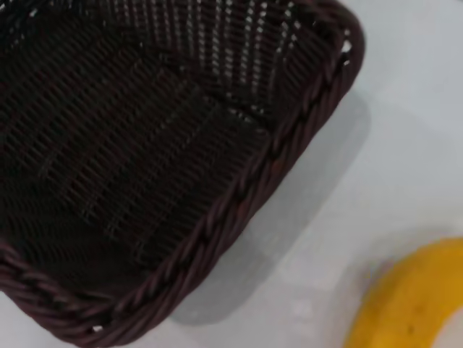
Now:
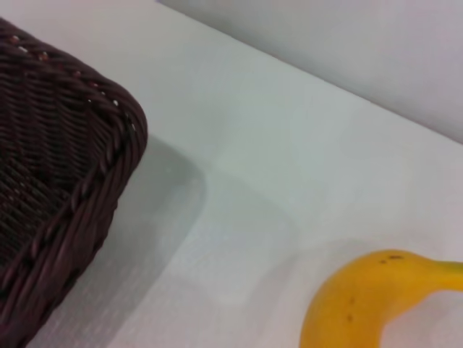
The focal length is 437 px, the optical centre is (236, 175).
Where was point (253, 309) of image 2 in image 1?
[424, 238]
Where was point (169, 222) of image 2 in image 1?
[335, 149]
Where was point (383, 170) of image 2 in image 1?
out of view
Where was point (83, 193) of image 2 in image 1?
[311, 99]
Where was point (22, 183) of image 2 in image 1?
[200, 103]
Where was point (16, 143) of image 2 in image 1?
[198, 65]
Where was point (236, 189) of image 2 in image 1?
[402, 122]
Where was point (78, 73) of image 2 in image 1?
out of view
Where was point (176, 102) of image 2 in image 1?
hidden
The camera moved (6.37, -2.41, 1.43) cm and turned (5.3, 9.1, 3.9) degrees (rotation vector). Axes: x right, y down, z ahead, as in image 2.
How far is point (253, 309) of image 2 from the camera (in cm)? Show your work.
Match in image 1: (424, 238)
Lens distortion: small
Without the rotation = (424, 238) rotated by (-5.3, -9.1, -3.9) degrees = (354, 265)
Shift in x = 354 - 253 = 101 px
Pixels from centre = 354 - 236 = 118 px
Depth = (focal length * move right - pixels from centre * move ahead) / shift = (437 * 6.37 - 118 * 1.43) / 101 = (2783.69 - 168.74) / 101 = 2614.95 / 101 = 25.9 cm
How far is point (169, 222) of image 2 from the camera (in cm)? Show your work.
Match in image 1: (335, 149)
Lens distortion: small
Without the rotation = (335, 149) rotated by (-5.3, -9.1, -3.9) degrees = (263, 185)
Shift in x = 263 - 169 = 94 px
Pixels from centre = 263 - 236 = 27 px
Depth = (focal length * move right - pixels from centre * move ahead) / shift = (437 * 6.37 - 27 * 1.43) / 94 = (2783.69 - 38.61) / 94 = 2745.08 / 94 = 29.2 cm
